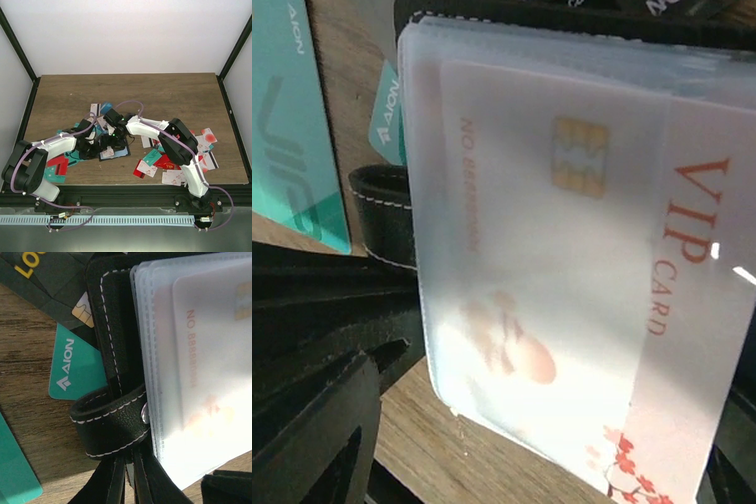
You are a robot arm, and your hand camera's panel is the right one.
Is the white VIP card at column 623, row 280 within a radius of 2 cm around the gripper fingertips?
Nope.
